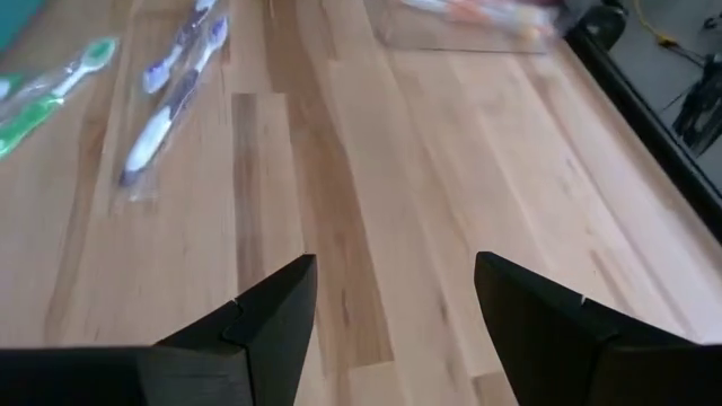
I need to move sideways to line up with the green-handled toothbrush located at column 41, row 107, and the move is 24.7 centimeters left.
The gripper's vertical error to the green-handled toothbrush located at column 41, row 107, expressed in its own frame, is 2.8 centimeters up.
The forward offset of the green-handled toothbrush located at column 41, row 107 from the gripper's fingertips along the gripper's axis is 17.2 centimeters.
